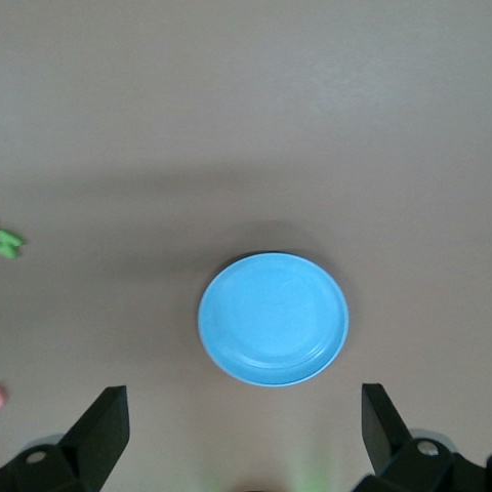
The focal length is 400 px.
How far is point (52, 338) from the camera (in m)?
0.56
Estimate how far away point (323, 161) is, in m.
0.49
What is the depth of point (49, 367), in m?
0.58
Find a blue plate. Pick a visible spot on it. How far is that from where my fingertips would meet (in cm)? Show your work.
Where the fingertips would meet: pixel (244, 392), depth ≈ 16.4 cm
Blue plate: pixel (274, 313), depth ≈ 54.6 cm
Ahead = object depth - fingertip depth = 54.6 - 16.4 = 38.2 cm
Right of the fingertips ≈ 1.5 cm
Down from the fingertips ≈ 3.0 cm
Total distance = √(ahead² + right² + down²) = √(38.2² + 1.5² + 3.0²) = 38.3 cm
